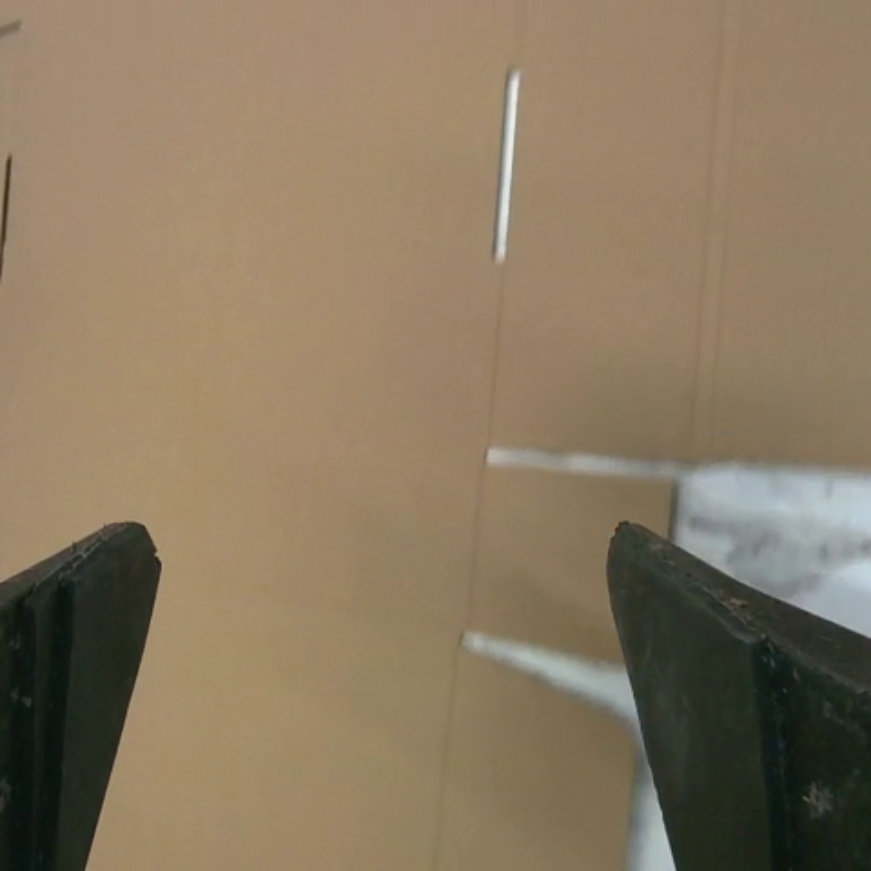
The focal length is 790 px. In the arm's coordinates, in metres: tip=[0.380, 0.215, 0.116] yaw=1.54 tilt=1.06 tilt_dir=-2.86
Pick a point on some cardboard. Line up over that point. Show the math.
Cardboard: at (173, 227)
Going straight down, the gripper lands at: (552, 533)
Gap right in the image ≈ -0.154 m
Gap up in the image ≈ 0.123 m
Image right, in the arm's axes = (cos(yaw), sin(yaw)) = (cos(1.54), sin(1.54)) = (0.031, 1.000)
Image up, in the arm's axes = (-sin(yaw), cos(yaw)) = (-1.000, 0.031)
Move = gap right × image right + gap up × image up = -0.154 × (0.031, 1.000) + 0.123 × (-1.000, 0.031) = (-0.128, -0.150) m
Target = tip + move = (0.380, 0.215) + (-0.128, -0.150) = (0.252, 0.065) m
Length of the move = √((-0.128)² + (-0.150)²) = 0.197 m
Lined up already (within 0.02 m)? 0.197 ≥ 0.02, so no
